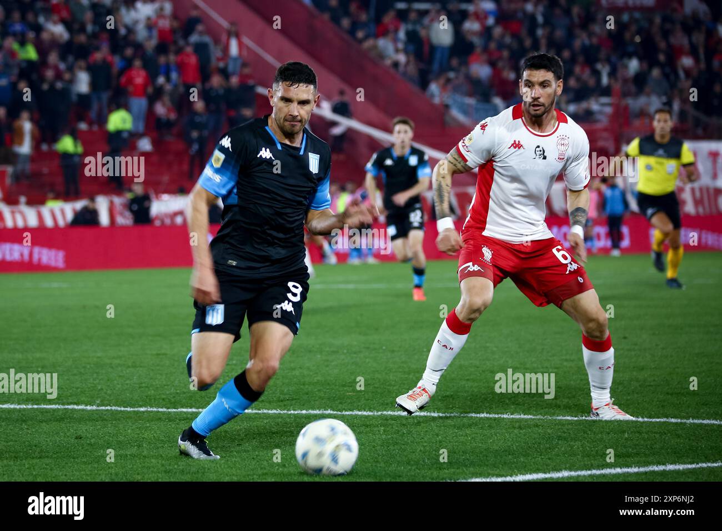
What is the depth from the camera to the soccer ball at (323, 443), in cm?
501.6
